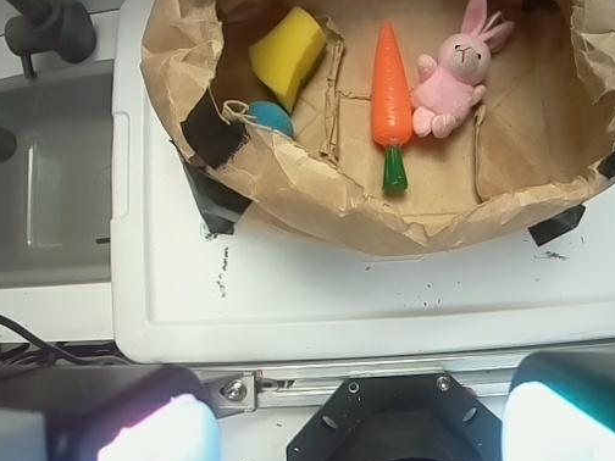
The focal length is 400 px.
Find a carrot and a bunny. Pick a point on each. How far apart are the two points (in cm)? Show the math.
Carrot: pixel (391, 84), depth ~ 27.9 cm
Bunny: pixel (456, 76), depth ~ 26.6 cm
Gap across the image ~ 4.3 cm
Depth gap = 27.9 - 26.6 = 1.3 cm
Total distance = sqrt(gap across the image**2 + depth gap**2) = sqrt(4.3**2 + 1.3**2) = 4.5 cm
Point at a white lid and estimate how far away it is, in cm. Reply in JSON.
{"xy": [402, 284], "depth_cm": 28.5}
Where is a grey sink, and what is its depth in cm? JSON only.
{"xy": [35, 194], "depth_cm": 33.6}
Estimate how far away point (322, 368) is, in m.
0.280
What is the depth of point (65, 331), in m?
0.295
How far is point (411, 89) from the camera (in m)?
0.298
